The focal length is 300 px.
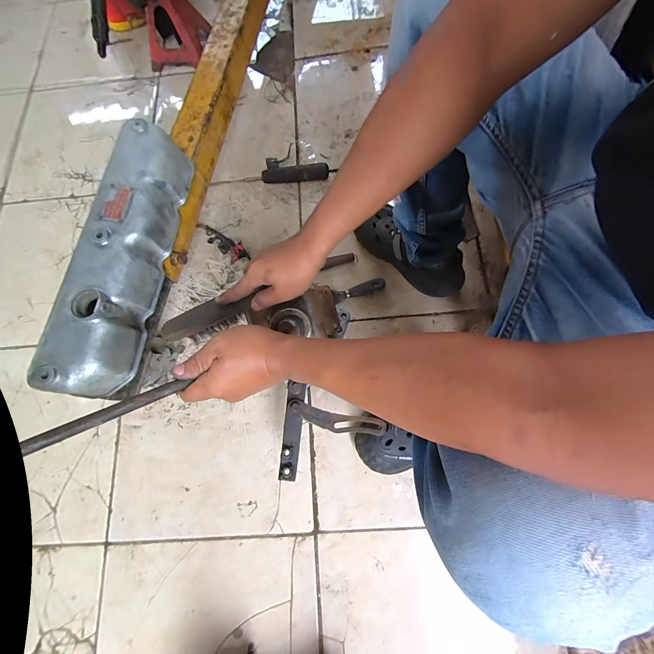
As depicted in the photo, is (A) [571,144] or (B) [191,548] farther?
(B) [191,548]

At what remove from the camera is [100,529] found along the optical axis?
0.556 m

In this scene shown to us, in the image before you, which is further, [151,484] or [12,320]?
[12,320]

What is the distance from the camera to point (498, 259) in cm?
65.0

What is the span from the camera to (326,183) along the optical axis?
746mm

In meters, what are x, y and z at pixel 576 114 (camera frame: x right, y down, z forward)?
(0.254, -0.216, 0.306)

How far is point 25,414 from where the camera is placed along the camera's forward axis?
62.6cm

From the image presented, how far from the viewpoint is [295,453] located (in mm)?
476

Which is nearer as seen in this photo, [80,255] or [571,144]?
[571,144]

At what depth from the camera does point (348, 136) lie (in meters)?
0.767

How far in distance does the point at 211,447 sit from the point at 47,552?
33.2 cm

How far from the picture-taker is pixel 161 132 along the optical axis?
0.537m

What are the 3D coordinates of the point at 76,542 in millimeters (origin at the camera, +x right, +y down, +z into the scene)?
(-458, 394, 552)

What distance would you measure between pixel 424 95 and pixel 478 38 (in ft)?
0.144

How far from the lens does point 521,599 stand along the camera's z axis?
160 mm

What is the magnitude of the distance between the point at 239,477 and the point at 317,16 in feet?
4.194

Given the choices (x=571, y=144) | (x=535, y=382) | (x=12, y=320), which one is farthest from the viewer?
(x=12, y=320)

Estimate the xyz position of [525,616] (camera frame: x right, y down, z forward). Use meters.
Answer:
(0.106, 0.155, 0.161)

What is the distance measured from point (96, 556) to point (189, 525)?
0.170 meters

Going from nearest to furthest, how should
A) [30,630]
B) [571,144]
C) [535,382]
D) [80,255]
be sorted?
[535,382] < [571,144] < [80,255] < [30,630]

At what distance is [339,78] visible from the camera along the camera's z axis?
80.1 centimetres

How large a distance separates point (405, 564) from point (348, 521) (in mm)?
116

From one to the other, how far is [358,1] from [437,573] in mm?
1385
